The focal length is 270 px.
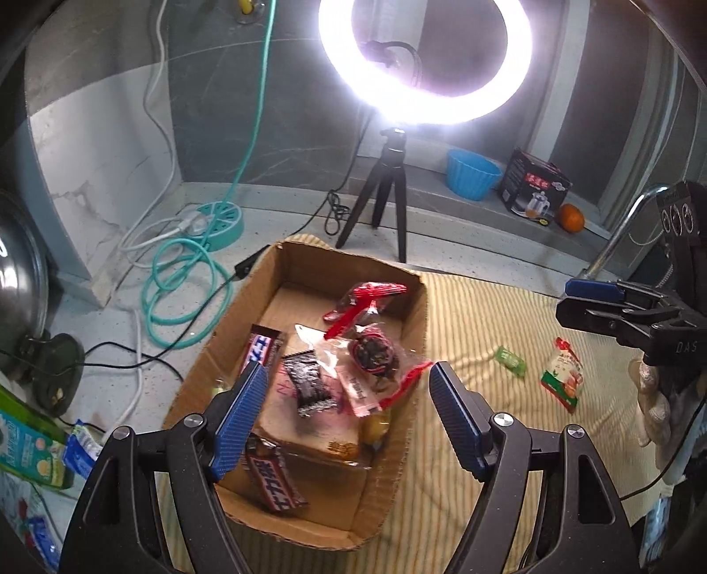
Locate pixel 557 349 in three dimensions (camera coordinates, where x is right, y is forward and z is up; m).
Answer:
(0.301, 0.300, -0.081)

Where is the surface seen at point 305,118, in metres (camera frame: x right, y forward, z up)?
(-0.070, 0.370, 0.284)

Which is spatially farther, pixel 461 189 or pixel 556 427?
pixel 461 189

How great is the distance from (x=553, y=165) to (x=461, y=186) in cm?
24.9

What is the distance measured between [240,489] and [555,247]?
0.672 m

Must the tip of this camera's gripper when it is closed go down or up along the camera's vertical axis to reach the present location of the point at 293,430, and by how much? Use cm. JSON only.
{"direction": "down", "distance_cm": 6.8}

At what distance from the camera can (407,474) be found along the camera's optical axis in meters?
0.202

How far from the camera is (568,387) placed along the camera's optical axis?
0.259 metres

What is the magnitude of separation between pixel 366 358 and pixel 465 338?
16.1 centimetres

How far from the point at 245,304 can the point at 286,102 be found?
333 millimetres

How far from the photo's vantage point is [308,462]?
0.653ft

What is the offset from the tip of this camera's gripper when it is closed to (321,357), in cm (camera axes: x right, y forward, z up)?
(-2.2, 9.2, -1.9)

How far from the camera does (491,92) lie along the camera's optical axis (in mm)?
232

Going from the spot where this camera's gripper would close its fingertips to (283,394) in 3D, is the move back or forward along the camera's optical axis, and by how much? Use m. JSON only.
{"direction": "forward", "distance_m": 0.068}

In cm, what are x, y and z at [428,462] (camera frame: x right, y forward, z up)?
(7.4, 21.0, -15.8)

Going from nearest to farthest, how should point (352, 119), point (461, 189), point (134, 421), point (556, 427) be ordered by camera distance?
point (134, 421), point (556, 427), point (352, 119), point (461, 189)

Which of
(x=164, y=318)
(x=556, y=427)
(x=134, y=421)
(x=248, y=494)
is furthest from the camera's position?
(x=164, y=318)

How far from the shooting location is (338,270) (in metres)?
0.296

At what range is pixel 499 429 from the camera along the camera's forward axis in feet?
0.217

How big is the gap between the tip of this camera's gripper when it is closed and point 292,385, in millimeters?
91

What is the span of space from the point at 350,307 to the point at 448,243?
331mm

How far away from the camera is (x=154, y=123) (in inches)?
12.46

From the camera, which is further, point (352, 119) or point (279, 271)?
point (352, 119)

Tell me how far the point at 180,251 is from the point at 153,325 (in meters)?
0.140

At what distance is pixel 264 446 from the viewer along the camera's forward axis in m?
0.162

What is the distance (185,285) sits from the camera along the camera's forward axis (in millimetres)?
350
